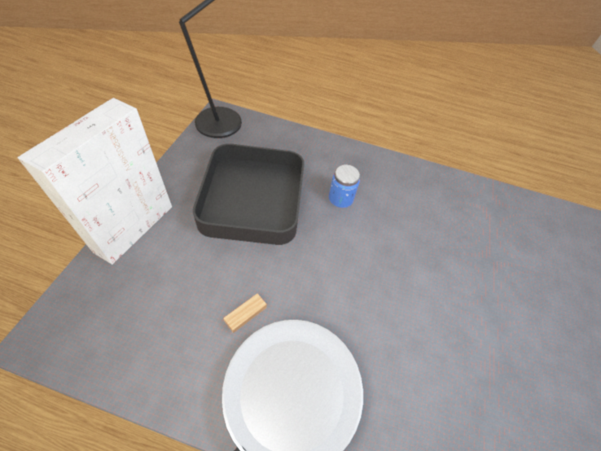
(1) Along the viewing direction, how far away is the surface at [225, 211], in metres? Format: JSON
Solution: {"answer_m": 0.855}
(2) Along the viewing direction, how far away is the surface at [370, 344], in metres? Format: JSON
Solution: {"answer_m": 0.695}
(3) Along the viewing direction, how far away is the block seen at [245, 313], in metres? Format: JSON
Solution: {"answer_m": 0.695}
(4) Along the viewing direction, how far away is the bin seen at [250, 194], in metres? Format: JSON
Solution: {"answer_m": 0.890}
